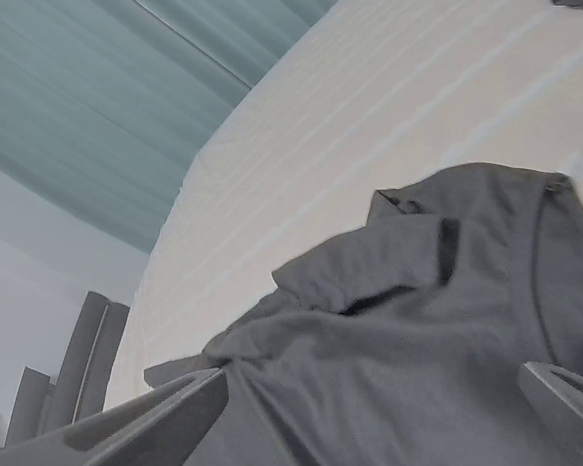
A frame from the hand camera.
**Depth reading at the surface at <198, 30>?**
1.34 m

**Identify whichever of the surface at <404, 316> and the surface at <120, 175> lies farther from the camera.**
the surface at <120, 175>

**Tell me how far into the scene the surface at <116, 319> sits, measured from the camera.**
2.16 m

